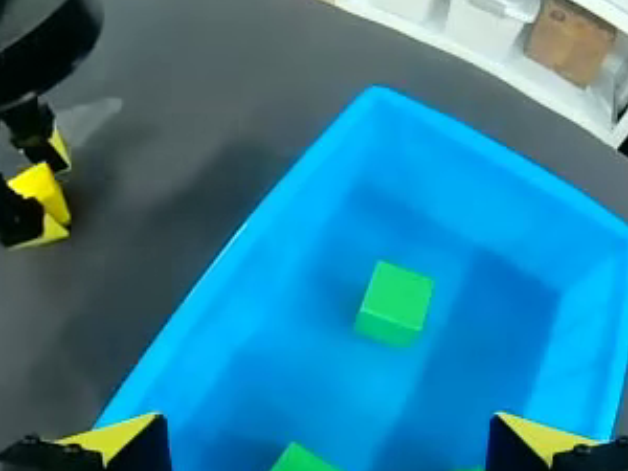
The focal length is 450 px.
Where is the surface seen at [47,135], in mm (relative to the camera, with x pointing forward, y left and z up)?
(240, 170, 66)

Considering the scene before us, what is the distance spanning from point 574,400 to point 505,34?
140.6 cm

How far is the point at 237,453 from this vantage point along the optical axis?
0.187 meters

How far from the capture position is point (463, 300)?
23.6cm

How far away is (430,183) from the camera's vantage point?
0.799 ft

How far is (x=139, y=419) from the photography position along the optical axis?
0.329 ft

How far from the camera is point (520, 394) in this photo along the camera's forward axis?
0.207 metres

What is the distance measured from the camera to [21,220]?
0.200 m

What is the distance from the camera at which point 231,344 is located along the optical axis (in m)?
0.205

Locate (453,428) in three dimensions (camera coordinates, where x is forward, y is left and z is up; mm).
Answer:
(198, -69, -96)

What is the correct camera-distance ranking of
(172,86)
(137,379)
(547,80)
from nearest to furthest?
(137,379) → (172,86) → (547,80)

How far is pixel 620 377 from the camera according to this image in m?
0.146

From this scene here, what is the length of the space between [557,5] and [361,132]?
1.418 m

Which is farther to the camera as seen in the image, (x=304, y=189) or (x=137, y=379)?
(x=304, y=189)

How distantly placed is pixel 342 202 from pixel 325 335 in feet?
0.271

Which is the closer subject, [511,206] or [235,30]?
[511,206]

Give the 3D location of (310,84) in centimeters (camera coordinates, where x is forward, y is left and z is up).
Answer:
(32.7, 0.4, 11.6)

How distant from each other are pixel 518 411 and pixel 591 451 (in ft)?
0.490

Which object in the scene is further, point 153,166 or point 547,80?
point 547,80

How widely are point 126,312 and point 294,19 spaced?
0.978ft

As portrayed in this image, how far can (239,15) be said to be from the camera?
379mm

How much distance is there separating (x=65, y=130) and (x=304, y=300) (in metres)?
0.225

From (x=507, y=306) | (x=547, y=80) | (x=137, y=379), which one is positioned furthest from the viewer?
(x=547, y=80)
